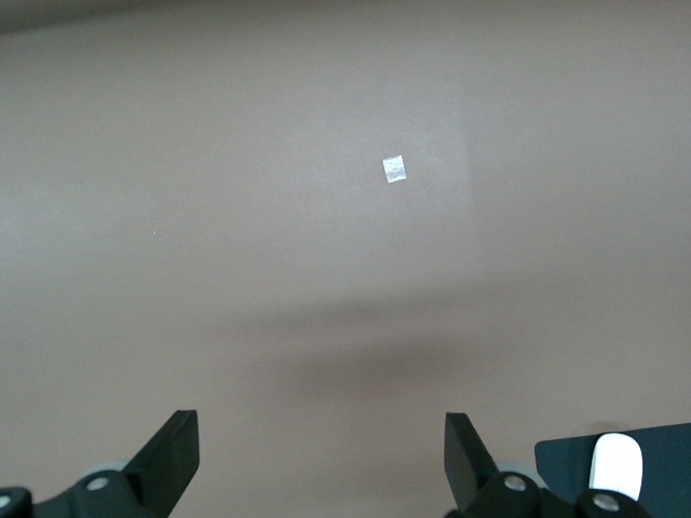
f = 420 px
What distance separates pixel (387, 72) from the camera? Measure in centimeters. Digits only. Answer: 51.2
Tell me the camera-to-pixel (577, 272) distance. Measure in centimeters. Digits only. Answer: 52.2
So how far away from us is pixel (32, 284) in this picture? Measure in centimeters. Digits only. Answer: 56.8
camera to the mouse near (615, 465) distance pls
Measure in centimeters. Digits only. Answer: 52.3
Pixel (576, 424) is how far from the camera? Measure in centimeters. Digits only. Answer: 54.0
